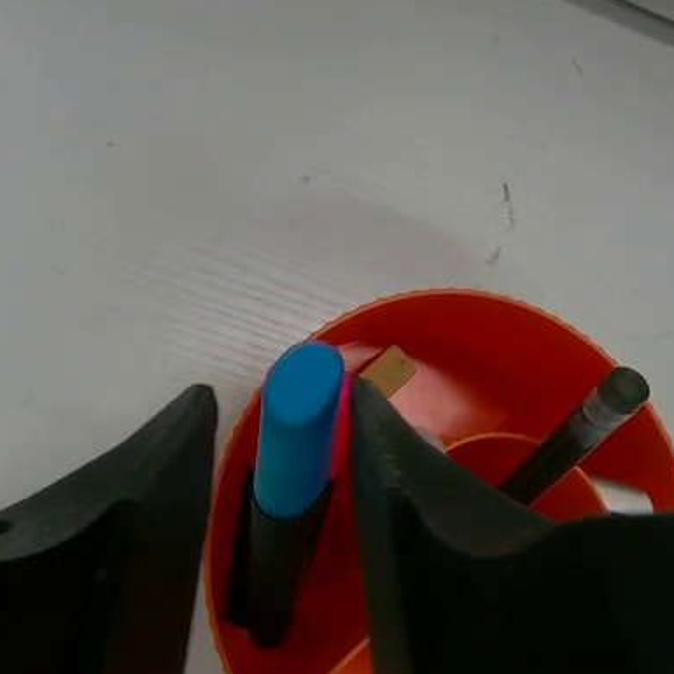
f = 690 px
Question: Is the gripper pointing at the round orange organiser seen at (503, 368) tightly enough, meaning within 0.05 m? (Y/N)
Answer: N

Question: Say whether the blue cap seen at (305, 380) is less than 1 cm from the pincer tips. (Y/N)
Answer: N

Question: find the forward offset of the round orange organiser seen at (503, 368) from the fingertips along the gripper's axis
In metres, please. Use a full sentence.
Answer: The remaining forward travel before the fingers are even with the round orange organiser seen at (503, 368) is 0.058 m.

